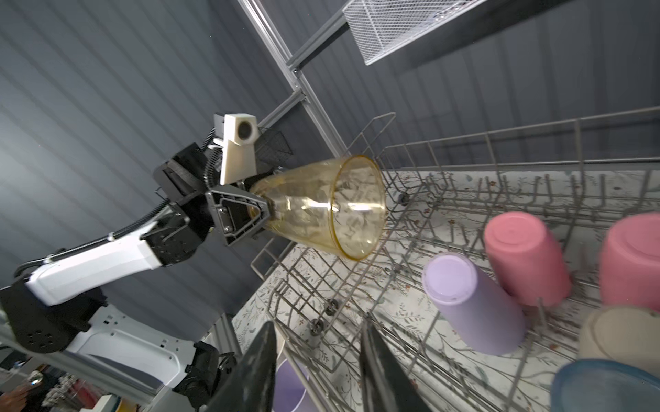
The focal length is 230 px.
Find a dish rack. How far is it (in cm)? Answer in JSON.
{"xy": [581, 203], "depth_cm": 38.6}
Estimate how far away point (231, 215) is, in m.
0.257
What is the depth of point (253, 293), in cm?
87.3
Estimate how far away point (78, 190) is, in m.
0.602
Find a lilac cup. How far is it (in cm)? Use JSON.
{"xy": [482, 312], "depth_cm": 25.1}
